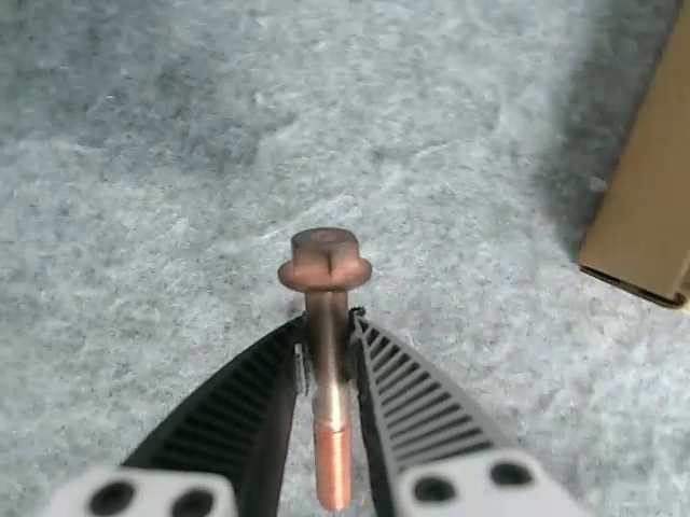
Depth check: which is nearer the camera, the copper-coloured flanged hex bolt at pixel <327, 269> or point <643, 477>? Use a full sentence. Looking at the copper-coloured flanged hex bolt at pixel <327, 269> and point <643, 477>, the camera sits closer to the copper-coloured flanged hex bolt at pixel <327, 269>.
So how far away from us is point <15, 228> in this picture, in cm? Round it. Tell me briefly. Measured from the camera, point <15, 228> is 17 cm away.
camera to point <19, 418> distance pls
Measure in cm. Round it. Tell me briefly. In camera coordinates, point <19, 418> has a depth of 19 cm.
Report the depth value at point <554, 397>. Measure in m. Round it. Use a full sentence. In this image, the depth of point <554, 397> is roughly 0.20 m.
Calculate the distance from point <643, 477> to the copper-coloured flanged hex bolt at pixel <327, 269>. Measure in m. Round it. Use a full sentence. The distance of point <643, 477> from the copper-coloured flanged hex bolt at pixel <327, 269> is about 0.20 m.
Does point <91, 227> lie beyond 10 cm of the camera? Yes.
